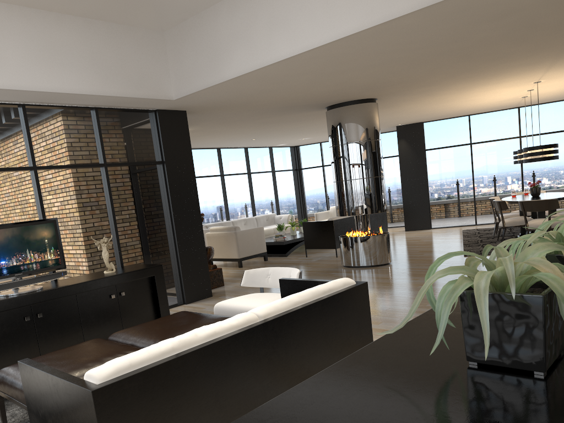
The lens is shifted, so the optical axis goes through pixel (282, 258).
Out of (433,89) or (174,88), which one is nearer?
(174,88)

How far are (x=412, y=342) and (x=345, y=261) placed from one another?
7357mm

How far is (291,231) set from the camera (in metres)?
11.8

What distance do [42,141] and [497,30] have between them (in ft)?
16.5

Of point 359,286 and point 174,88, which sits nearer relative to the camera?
point 359,286

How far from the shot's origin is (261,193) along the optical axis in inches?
544

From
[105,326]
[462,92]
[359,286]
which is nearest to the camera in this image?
[359,286]

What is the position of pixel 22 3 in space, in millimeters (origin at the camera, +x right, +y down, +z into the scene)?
(-2559, -2513, 4790)

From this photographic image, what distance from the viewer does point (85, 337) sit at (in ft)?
17.3

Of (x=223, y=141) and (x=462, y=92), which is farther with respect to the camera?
(x=223, y=141)

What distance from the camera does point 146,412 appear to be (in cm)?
212

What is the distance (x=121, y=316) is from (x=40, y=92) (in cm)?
253

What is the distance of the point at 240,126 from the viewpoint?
920 centimetres

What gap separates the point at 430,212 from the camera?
12.7 m

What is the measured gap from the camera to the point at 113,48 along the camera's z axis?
5546mm

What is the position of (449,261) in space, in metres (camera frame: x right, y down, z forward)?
(2.71, 0.05, 7.87)

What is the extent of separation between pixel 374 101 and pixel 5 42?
5.26m

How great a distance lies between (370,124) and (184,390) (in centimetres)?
652

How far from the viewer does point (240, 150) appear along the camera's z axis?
1323 cm

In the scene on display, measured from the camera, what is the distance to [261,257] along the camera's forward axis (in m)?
11.1

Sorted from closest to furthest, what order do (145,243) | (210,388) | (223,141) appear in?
(210,388), (145,243), (223,141)

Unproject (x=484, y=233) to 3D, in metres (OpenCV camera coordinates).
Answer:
(4.40, -0.54, 10.54)

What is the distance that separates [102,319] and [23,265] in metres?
0.99
